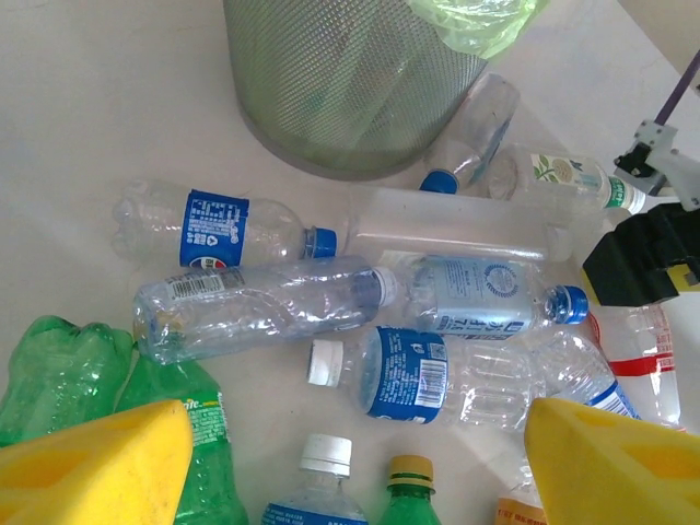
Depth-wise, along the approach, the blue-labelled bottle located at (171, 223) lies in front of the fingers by 20.1 centimetres.
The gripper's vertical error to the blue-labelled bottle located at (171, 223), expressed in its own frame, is 3.0 centimetres down.
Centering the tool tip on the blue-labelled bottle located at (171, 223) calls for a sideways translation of 12.4 centimetres left.
